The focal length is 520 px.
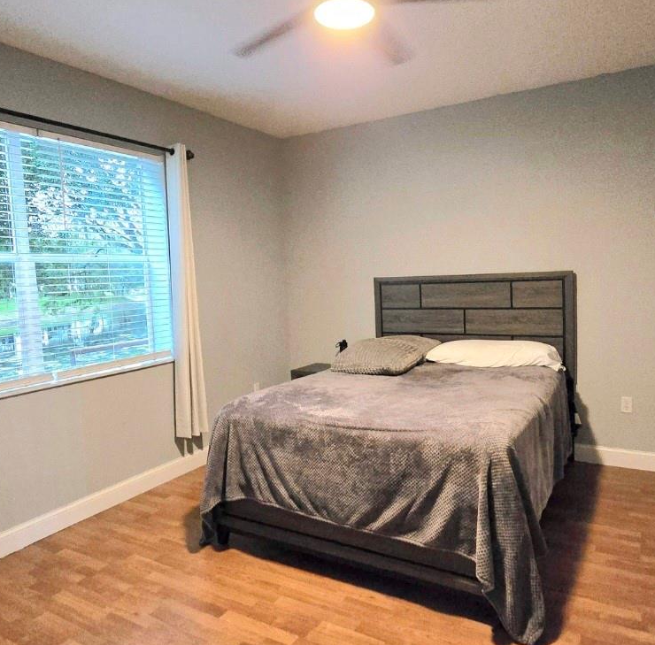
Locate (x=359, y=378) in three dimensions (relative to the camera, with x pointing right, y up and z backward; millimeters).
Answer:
(197, -336, -3156)

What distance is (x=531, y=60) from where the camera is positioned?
2920 mm

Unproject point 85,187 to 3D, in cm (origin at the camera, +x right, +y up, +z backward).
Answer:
(-140, 78, -302)

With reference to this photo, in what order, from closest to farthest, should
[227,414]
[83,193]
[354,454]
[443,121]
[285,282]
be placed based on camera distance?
[354,454]
[227,414]
[83,193]
[443,121]
[285,282]

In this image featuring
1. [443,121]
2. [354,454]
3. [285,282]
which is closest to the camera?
[354,454]

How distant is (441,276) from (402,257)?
1.19 ft

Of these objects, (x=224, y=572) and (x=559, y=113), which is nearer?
(x=224, y=572)

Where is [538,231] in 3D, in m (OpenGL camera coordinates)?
(1.45, 0.62, -3.52)

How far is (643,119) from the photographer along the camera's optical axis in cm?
312

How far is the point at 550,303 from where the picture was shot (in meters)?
3.50

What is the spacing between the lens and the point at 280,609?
6.88ft

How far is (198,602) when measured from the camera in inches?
85.3

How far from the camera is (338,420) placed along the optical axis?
2.28 meters

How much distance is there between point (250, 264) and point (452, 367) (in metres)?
1.84

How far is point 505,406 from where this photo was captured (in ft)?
7.68

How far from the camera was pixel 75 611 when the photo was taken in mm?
2139

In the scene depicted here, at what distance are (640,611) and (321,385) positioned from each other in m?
1.73

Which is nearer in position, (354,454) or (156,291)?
(354,454)

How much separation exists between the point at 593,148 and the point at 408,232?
4.48ft

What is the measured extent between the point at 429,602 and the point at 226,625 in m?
0.80

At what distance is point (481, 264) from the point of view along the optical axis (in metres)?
3.74

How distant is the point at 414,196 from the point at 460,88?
0.84 m

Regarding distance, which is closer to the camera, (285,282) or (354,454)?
(354,454)
